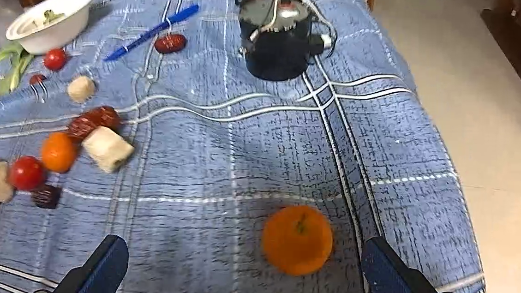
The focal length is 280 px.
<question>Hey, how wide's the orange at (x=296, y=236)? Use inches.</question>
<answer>1.4</answer>
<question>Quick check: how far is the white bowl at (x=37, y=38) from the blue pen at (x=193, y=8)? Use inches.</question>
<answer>8.7</answer>
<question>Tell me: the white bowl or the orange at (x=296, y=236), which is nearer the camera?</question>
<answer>orange</answer>
